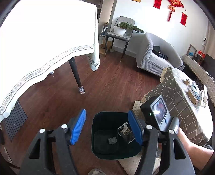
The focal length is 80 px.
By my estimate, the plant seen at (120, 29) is 43.1 inches from the camera.
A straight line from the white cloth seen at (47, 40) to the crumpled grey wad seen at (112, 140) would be 25.9 inches long.
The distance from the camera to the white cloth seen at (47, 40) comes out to 6.9 inches.
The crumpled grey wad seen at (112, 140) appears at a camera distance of 19.8 inches.
